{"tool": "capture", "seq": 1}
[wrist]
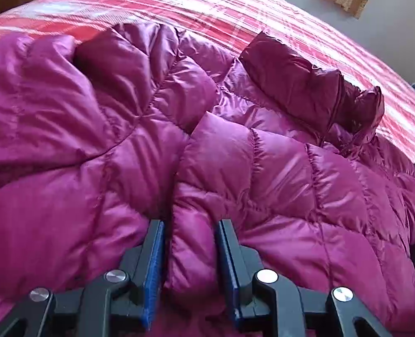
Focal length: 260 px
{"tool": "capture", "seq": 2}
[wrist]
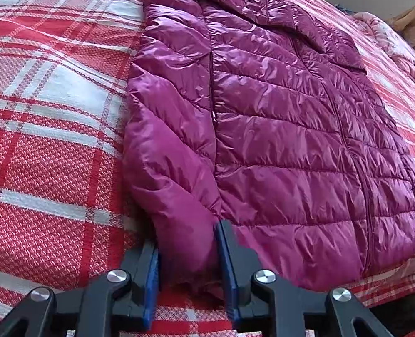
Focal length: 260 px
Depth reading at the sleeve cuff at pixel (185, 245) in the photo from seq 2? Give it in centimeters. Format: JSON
{"answer_cm": 10.4}
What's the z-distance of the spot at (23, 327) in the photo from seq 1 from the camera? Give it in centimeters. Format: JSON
{"answer_cm": 4.9}
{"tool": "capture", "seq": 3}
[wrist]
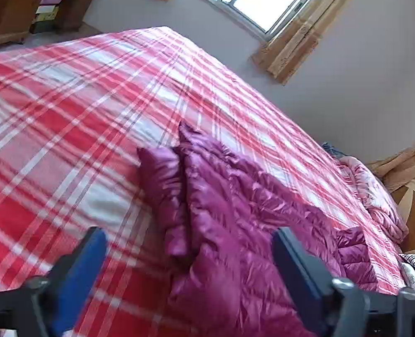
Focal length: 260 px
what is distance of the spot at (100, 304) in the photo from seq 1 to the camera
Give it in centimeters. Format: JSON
{"answer_cm": 6.2}
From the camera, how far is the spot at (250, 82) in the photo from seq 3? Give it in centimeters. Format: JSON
{"answer_cm": 216.5}
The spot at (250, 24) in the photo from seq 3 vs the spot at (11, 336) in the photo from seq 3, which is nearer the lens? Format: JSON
{"answer": "spot at (11, 336) in the photo from seq 3"}
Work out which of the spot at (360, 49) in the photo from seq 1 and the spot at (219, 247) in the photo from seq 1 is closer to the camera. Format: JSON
{"answer": "spot at (219, 247) in the photo from seq 1"}
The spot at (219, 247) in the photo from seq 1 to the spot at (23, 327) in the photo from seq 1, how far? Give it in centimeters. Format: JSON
{"answer_cm": 7.9}
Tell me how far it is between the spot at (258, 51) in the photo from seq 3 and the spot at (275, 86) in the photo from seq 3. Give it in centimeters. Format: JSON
{"answer_cm": 35.4}
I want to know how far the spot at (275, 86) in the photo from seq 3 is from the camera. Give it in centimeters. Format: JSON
{"answer_cm": 217.0}
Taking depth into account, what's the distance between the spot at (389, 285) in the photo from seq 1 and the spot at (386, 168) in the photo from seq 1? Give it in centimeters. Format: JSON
{"answer_cm": 15.7}
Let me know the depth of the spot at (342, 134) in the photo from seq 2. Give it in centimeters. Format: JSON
{"answer_cm": 27.7}
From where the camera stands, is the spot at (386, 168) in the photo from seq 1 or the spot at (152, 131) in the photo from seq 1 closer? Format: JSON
{"answer": "spot at (152, 131) in the photo from seq 1"}
